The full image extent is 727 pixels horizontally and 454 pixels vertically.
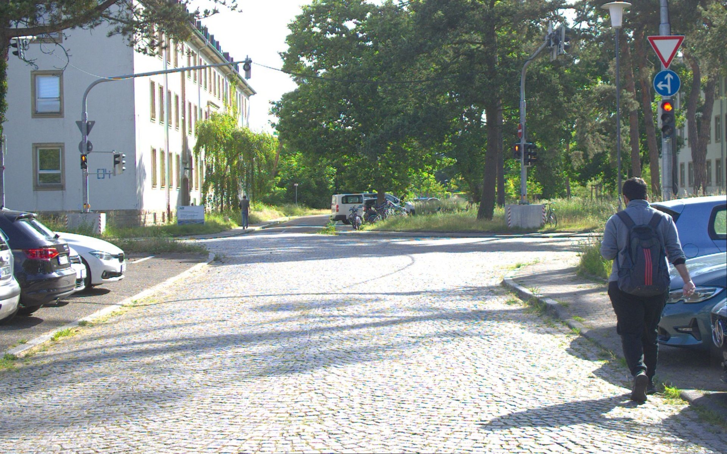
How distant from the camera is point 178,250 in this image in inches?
1339

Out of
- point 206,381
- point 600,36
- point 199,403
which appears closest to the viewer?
point 199,403

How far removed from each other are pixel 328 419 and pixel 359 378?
80.2 inches

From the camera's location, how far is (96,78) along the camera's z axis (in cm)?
6206

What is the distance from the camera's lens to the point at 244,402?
9.56 metres

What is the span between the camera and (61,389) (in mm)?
10601

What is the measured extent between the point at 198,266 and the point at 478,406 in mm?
20427

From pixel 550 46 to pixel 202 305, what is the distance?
3461 centimetres

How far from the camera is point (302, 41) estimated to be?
229ft

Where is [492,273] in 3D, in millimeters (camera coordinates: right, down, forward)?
(2635, 1012, 26006)

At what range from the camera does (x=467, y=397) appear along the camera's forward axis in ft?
32.1

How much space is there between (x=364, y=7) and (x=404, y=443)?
64.2 meters

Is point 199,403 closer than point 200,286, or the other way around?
point 199,403

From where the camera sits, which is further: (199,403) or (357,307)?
(357,307)

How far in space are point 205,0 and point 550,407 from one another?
87.1 feet

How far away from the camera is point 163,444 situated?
7943 mm

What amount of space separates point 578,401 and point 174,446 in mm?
3259

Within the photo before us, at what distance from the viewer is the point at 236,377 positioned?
11018 mm

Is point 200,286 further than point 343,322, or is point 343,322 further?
point 200,286

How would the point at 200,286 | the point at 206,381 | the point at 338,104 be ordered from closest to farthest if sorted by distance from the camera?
the point at 206,381 → the point at 200,286 → the point at 338,104

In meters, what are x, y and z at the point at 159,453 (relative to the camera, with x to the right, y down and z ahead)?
(-1.18, 1.35, 7.60)

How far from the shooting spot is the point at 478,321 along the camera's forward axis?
15857 millimetres

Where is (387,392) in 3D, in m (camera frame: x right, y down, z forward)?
(0.20, 1.30, 9.96)
